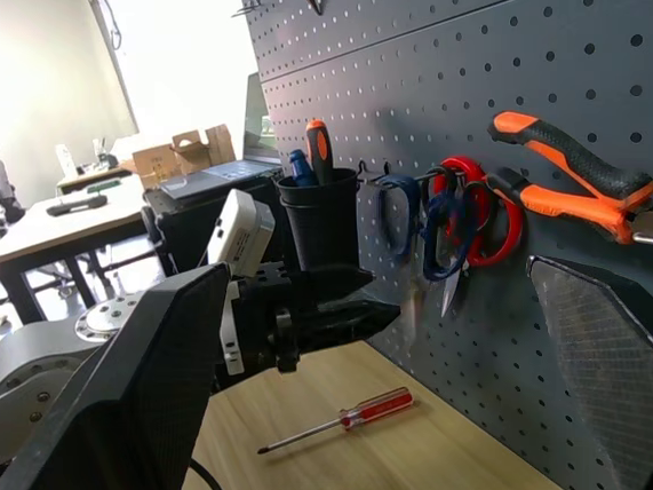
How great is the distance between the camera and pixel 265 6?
57.5 cm

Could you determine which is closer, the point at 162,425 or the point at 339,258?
the point at 162,425

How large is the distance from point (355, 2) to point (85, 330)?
347 mm

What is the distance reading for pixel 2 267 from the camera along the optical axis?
1079 mm

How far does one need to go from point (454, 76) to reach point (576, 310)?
0.914ft

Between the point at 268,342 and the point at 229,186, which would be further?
the point at 229,186

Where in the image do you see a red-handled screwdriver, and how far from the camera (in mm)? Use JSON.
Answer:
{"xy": [349, 416], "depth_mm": 497}

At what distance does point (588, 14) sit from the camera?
0.225 metres

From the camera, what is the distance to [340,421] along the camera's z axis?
49.8 cm

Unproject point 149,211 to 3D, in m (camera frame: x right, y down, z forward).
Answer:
(-0.357, -0.068, 0.908)

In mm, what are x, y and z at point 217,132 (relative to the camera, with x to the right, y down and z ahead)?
(-305, -317, 1261)

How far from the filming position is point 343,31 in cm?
43.4

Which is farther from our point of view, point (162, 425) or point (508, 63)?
point (508, 63)

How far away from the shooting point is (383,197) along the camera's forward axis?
0.472m

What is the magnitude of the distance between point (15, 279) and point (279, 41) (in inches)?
37.30

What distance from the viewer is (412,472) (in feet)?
1.385

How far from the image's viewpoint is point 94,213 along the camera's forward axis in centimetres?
126.8

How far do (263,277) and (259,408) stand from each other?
0.326 m
